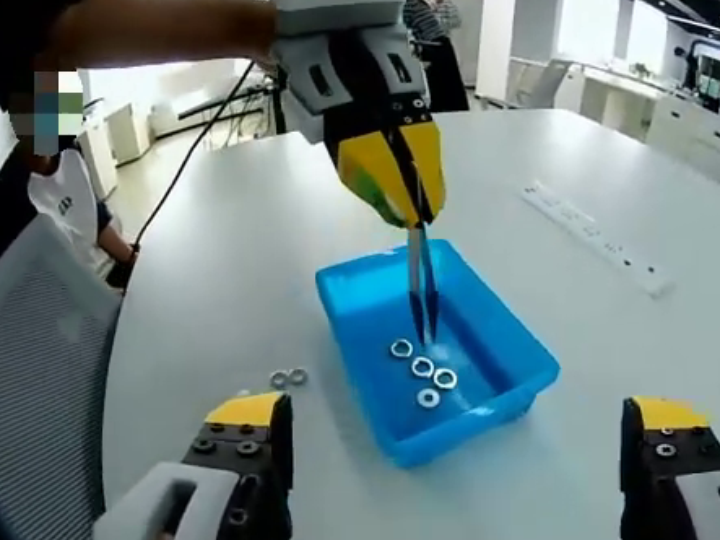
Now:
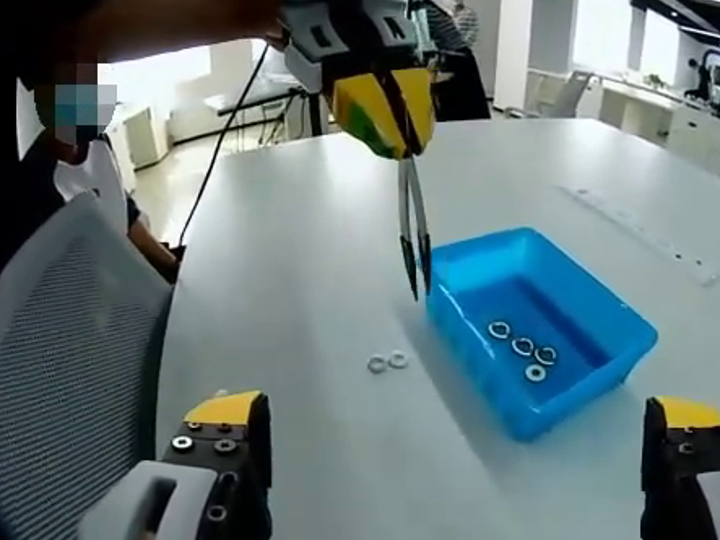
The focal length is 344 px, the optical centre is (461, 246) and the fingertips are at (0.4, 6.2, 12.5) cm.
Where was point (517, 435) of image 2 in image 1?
[397, 462]
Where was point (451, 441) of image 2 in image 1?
[341, 461]
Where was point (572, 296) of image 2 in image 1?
[481, 317]
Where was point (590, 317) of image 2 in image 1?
[496, 340]
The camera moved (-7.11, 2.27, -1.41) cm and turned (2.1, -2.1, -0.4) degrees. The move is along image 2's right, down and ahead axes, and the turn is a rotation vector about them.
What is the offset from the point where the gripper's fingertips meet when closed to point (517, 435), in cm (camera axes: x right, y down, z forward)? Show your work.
Match in image 1: (397, 462)
Lens distortion: too large to triangulate
Estimated depth ≈ 19.6 cm
Right of the camera ≈ 3.6 cm
Down from the camera ≈ 12.2 cm
Offset = (right, down, depth) − fingertips = (3.6, 12.2, 19.6) − (0.4, 6.2, 12.5) = (3.2, 6.0, 7.1) cm
Would closing now pinch that exact spot? no
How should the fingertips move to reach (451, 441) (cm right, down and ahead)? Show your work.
Match in image 1: (341, 461)
Lens distortion: too large to triangulate
Estimated depth ≈ 19.7 cm
Right of the camera ≈ -0.7 cm
Down from the camera ≈ 12.6 cm
Offset = (right, down, depth) − fingertips = (-0.7, 12.6, 19.7) − (0.4, 6.2, 12.5) = (-1.1, 6.4, 7.2) cm
Would closing now pinch that exact spot? no
